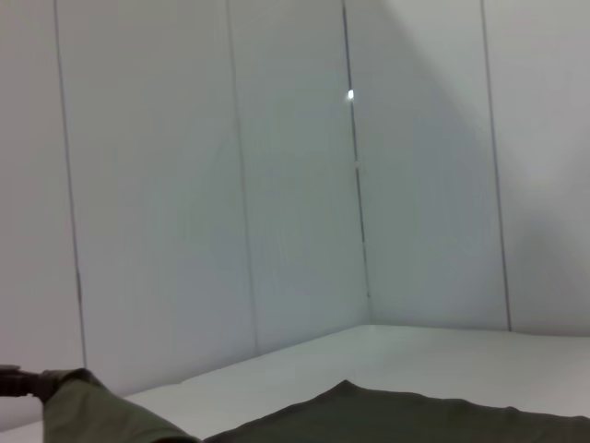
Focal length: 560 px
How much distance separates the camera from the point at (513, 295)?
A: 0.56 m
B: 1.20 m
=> B
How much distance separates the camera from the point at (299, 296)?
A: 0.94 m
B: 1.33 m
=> B
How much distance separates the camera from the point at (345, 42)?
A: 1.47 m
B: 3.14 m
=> A
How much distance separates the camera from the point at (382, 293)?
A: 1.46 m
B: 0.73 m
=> A
